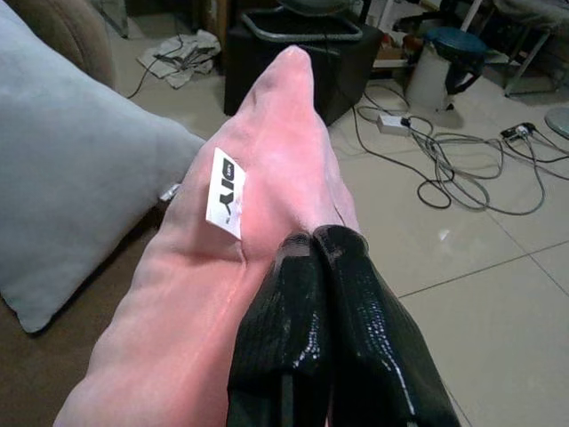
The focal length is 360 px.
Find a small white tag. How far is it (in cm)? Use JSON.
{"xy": [228, 175], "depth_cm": 13.6}
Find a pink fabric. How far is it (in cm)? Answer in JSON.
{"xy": [161, 362], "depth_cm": 11.2}
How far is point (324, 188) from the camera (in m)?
0.139
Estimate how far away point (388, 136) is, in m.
1.476
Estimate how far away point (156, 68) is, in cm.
150.1
